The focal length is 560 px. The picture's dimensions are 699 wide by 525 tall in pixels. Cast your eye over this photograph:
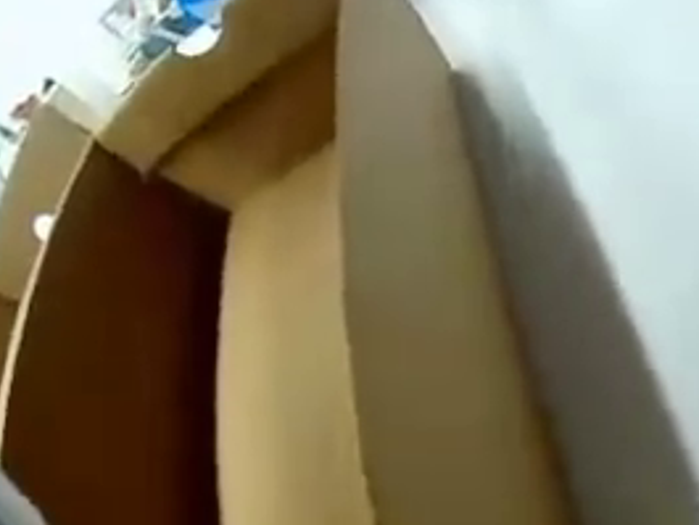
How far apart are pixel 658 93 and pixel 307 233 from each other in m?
0.151

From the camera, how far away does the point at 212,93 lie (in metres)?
0.245

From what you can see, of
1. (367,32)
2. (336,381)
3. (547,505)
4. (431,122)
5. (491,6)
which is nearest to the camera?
(547,505)

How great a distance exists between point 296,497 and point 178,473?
0.214 ft

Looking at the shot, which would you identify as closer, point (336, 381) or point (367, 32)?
point (367, 32)

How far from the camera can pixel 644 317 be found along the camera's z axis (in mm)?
133

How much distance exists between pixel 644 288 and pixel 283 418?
134 mm

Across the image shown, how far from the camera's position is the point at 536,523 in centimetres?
9.4

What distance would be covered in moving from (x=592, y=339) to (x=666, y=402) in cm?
2.8

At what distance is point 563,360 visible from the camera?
0.467 feet

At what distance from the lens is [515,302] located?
162 mm

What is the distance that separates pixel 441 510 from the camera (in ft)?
0.233

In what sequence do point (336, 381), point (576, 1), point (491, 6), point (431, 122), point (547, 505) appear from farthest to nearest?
point (491, 6), point (576, 1), point (336, 381), point (431, 122), point (547, 505)

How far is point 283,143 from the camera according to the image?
10.72 inches

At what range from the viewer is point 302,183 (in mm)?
267

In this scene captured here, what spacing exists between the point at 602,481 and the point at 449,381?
0.059 metres

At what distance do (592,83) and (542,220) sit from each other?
2.62 inches

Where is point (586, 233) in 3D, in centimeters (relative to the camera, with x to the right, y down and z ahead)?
(7.1, -1.0, 15.8)

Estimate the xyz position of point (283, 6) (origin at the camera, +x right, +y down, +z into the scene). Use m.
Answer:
(-0.036, -0.104, 0.213)

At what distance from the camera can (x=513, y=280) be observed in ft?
0.547

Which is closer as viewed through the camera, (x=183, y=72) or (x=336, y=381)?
(x=336, y=381)

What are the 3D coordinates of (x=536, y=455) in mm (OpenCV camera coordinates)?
(43, 45, 118)

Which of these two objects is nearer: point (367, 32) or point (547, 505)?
point (547, 505)
